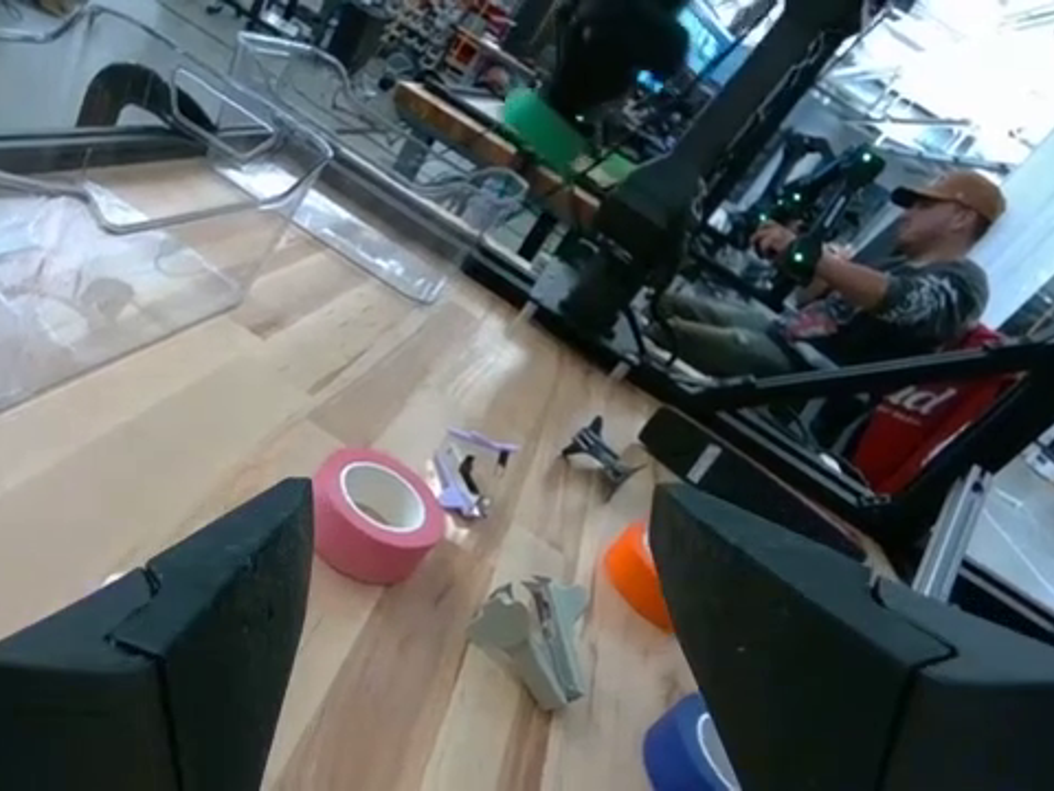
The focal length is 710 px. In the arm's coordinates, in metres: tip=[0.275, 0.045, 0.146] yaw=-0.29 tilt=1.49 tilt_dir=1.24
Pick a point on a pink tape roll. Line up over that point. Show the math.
Pink tape roll: pixel (380, 519)
Spot straight below the gripper: below the picture
Error right in the picture ~ 0.033 m
Error up in the picture ~ 0.179 m
Picture right, in the arm's axes = (cos(yaw), sin(yaw)) = (cos(-0.29), sin(-0.29)) = (0.958, -0.286)
Picture up, in the arm's axes = (-sin(yaw), cos(yaw)) = (0.286, 0.958)
Move = error right * picture right + error up * picture up = 0.033 * (0.958, -0.286) + 0.179 * (0.286, 0.958) = (0.083, 0.162) m
Target = tip + move = (0.275, 0.045) + (0.083, 0.162) = (0.358, 0.207) m
Distance to move = sqrt(0.083**2 + 0.162**2) = 0.182 m
Lined up before the move (within 0.02 m)? 0.182 >= 0.02, so no
